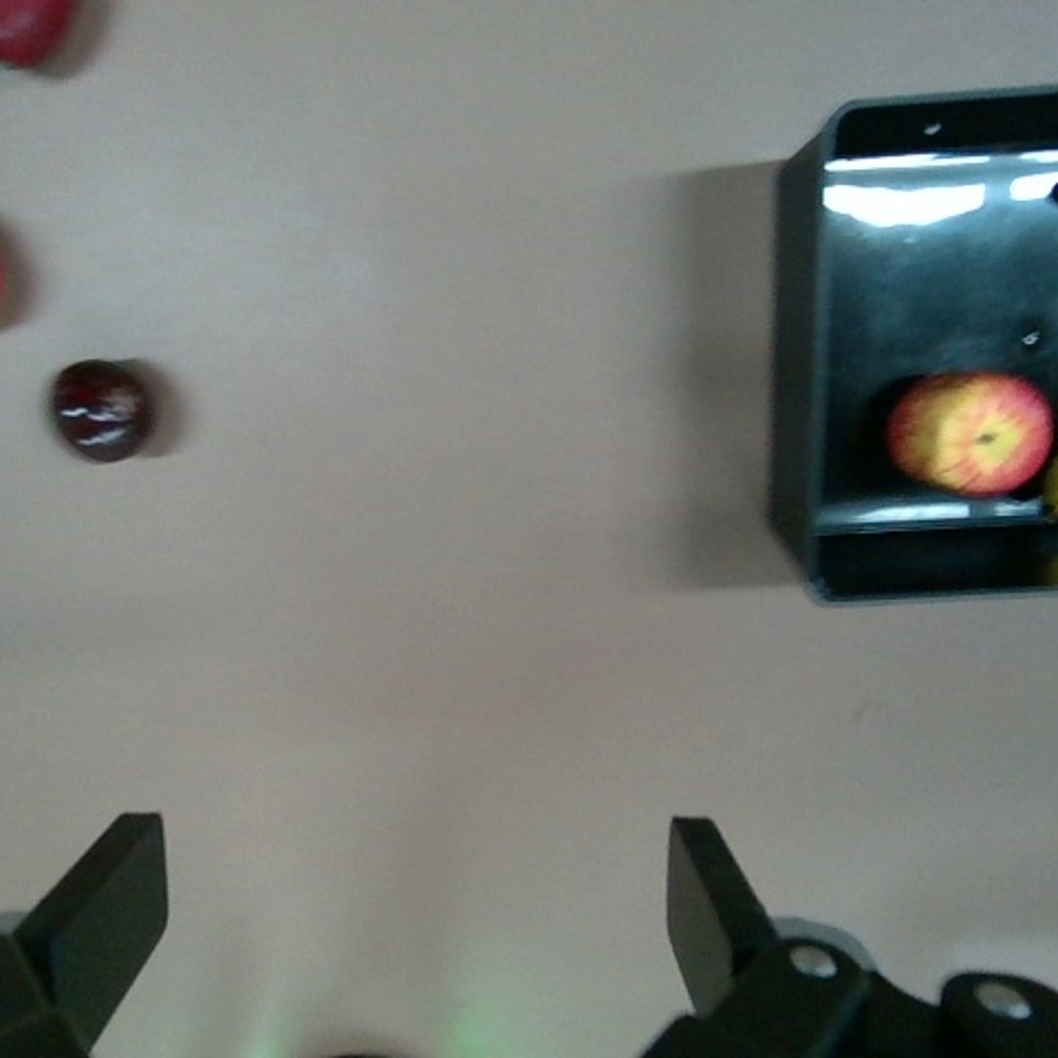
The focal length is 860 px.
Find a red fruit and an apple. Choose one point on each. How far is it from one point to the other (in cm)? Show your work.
Red fruit: pixel (34, 38), depth: about 44.5 cm
Apple: pixel (964, 430), depth: about 44.7 cm
Offset in the image plane: about 53.1 cm
Depth offset = 44.7 - 44.5 = 0.2 cm
Distance = sqrt(offset in the image plane^2 + depth offset^2) = sqrt(53.1^2 + 0.2^2) = 53.1 cm
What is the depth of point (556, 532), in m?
0.541
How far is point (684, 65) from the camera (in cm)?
46.6
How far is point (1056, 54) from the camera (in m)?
0.459
